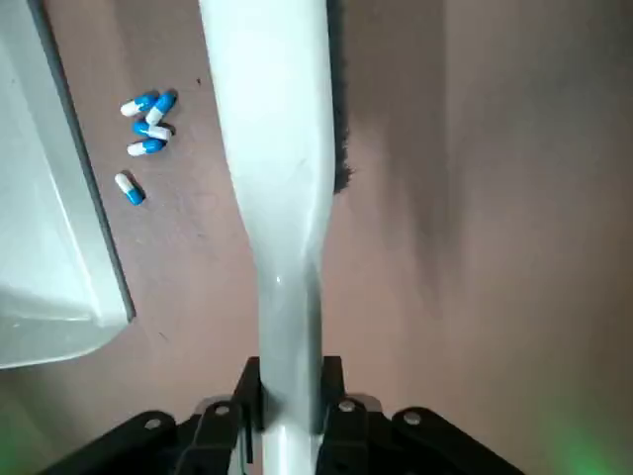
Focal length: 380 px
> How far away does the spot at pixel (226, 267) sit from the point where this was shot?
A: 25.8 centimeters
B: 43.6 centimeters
A
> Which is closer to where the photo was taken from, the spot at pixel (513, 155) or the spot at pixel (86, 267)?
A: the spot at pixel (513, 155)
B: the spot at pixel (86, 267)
A
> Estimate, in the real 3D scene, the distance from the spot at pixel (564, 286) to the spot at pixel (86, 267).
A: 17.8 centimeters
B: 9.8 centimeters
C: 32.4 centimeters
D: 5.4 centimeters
C
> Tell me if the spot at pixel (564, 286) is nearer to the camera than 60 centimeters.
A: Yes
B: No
A
